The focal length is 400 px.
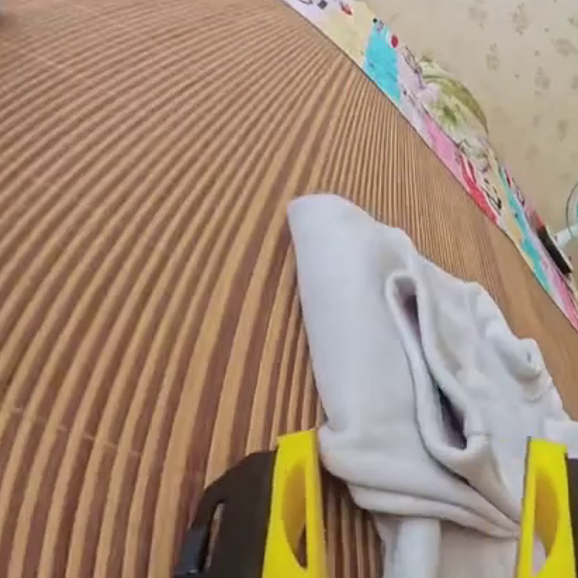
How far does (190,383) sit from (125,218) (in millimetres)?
86

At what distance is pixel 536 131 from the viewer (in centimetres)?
120.1

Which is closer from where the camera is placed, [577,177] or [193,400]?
[193,400]

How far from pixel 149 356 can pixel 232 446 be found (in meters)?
0.049

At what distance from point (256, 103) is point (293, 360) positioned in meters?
0.244

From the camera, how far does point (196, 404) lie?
0.514 ft

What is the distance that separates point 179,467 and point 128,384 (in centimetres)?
3.6

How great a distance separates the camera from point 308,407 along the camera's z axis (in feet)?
0.616

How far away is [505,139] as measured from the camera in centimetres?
125.4

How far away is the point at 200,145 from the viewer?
26.1 cm

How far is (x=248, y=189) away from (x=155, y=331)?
128 millimetres

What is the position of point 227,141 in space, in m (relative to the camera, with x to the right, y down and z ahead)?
(-0.046, -0.103, 0.283)

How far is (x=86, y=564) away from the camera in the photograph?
98 millimetres

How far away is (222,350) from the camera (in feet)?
0.594

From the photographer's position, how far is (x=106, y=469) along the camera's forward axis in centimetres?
12.1

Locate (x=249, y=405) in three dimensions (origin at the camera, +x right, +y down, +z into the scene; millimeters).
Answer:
(-18, 49, 171)

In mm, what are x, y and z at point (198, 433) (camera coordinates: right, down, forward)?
(-37, 52, 149)

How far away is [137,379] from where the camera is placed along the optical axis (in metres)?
0.149
